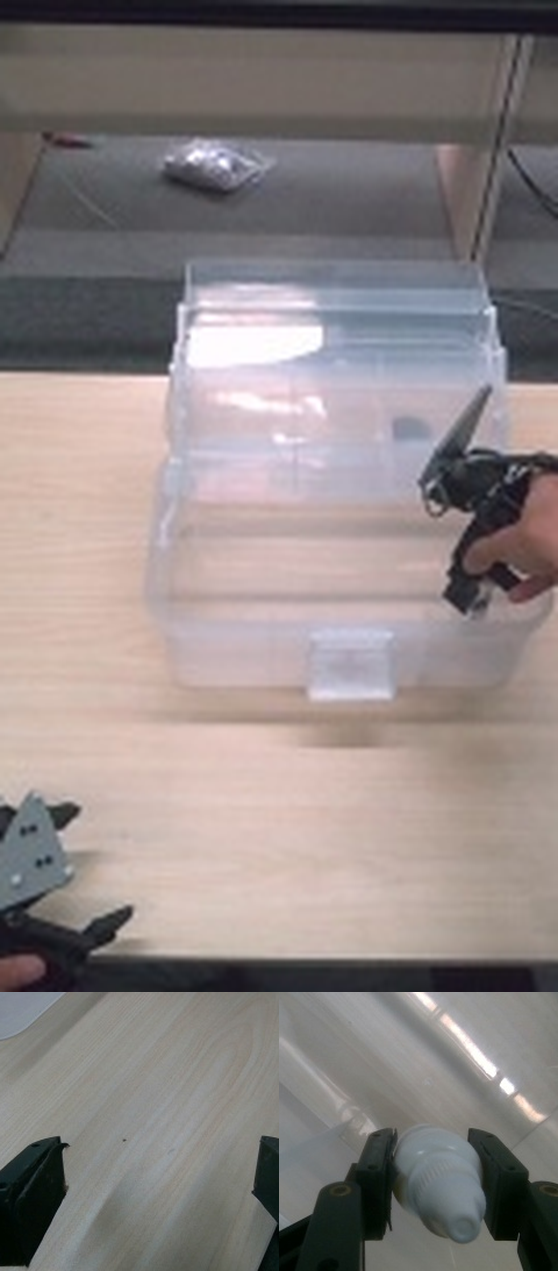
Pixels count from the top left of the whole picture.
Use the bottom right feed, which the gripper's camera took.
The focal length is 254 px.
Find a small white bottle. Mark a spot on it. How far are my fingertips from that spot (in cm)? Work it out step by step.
Where the fingertips would meet: at (426, 1146), depth ≈ 11.2 cm
Small white bottle: at (440, 1178), depth ≈ 7.1 cm
Forward = object depth - fingertip depth = 7.1 - 11.2 = -4.1 cm
Right of the fingertips ≈ 0.1 cm
Down from the fingertips ≈ 0.7 cm
Total distance = √(forward² + right² + down²) = √((-4.1)² + 0.1² + 0.7²) = 4.2 cm
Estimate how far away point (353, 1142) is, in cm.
17.9
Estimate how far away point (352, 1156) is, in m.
0.181
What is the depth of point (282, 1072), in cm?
17.1
